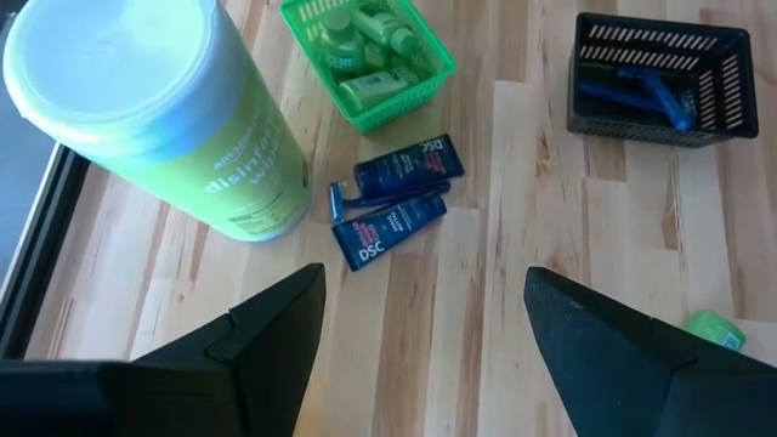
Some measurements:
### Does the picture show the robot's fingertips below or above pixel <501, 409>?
above

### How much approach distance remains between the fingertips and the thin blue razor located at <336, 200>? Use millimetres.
260

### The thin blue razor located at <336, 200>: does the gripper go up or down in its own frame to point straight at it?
down

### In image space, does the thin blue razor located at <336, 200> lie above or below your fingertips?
above

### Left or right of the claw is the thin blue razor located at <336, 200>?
left

